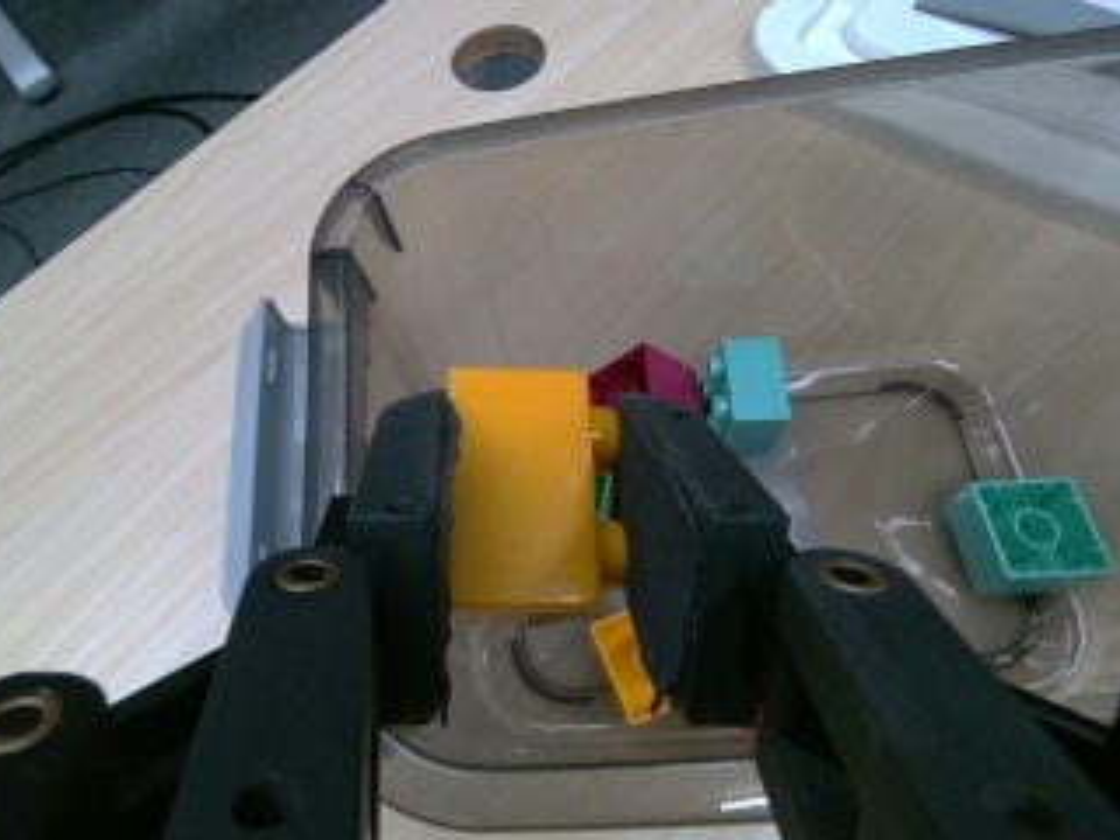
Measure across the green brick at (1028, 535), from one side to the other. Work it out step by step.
Physical size: about 3.5 cm
Opposite edges: (1012, 481), (1045, 592)
Size in the image = sqrt((1045 - 1012)^2 + (592 - 481)^2) = 116 px
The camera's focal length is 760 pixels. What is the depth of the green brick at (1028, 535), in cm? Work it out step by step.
Depth = focal length * physical size / size in the image = 760 * 3.5 / 116 = 22.9 cm
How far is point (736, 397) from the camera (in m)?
0.26
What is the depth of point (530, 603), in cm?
9.4
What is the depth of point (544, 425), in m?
0.11
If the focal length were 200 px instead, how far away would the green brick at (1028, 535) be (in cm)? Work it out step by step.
Depth = focal length * physical size / size in the image = 200 * 3.5 / 116 = 6.0 cm
